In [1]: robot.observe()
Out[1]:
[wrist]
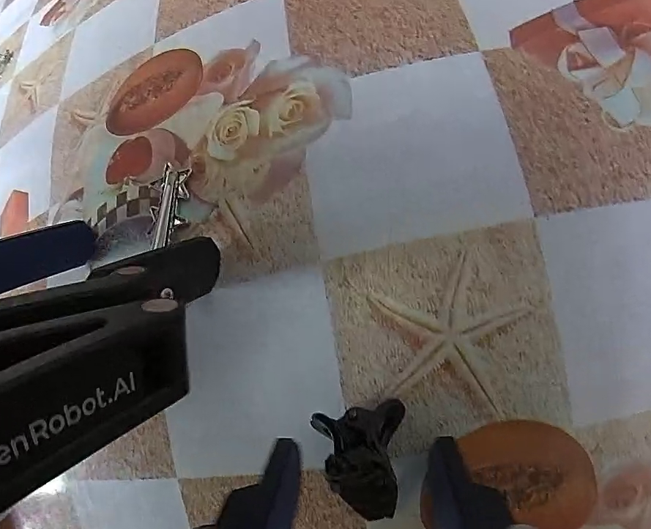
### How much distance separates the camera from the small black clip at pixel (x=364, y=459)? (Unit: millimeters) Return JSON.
{"answer_mm": 104}

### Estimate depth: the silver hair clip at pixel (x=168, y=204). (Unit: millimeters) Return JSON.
{"answer_mm": 161}

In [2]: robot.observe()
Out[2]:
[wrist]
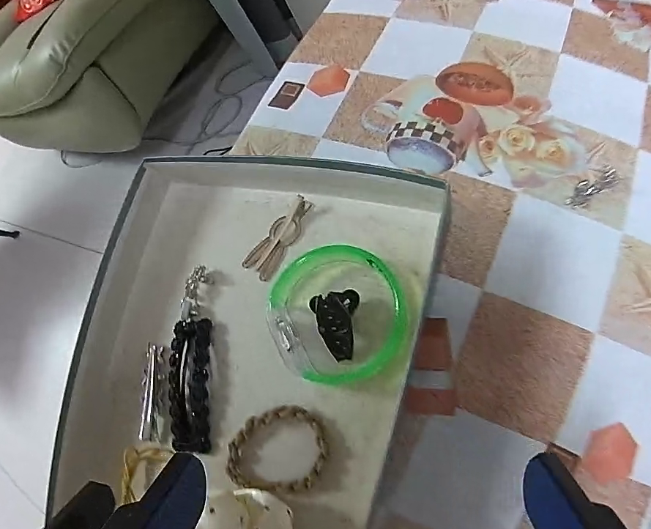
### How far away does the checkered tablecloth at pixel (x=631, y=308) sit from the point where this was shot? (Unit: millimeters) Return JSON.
{"answer_mm": 202}

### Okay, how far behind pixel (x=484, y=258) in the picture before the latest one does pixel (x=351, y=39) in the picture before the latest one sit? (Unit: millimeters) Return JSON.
{"answer_mm": 29}

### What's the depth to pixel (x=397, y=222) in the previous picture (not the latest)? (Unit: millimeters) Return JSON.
{"answer_mm": 135}

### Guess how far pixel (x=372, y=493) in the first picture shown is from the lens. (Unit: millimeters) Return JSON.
{"answer_mm": 109}

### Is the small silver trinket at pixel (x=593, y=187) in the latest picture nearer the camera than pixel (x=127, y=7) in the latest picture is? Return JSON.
{"answer": true}

